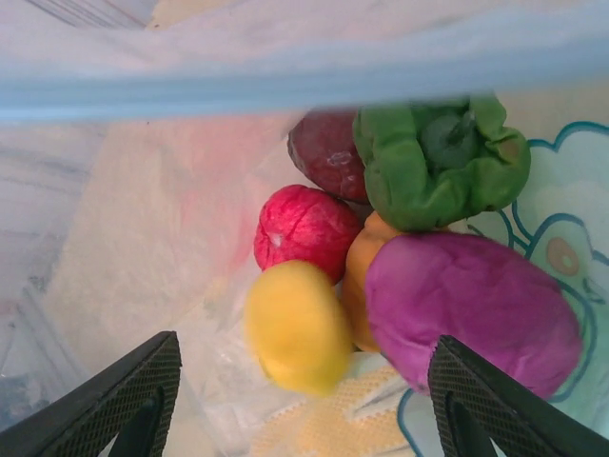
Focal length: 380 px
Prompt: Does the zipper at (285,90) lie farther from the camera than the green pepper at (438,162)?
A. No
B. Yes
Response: B. Yes

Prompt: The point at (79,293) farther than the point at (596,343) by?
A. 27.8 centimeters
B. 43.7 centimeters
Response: A. 27.8 centimeters

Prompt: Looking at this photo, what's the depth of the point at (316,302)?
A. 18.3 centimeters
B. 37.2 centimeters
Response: A. 18.3 centimeters

